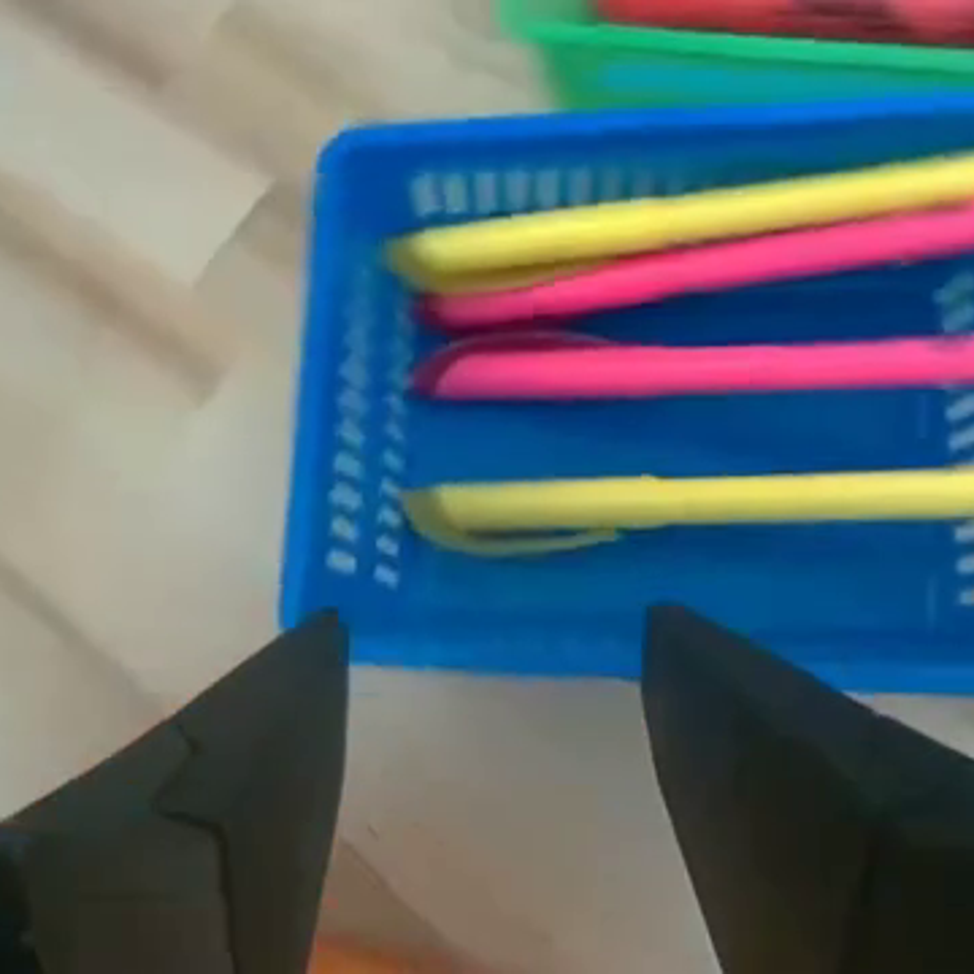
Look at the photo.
To reach the blue tray seen at (804, 591), the hand has to go right.
Projected onto the approach axis, the distance from the fingertips to the blue tray seen at (804, 591) comes to 88 millimeters.
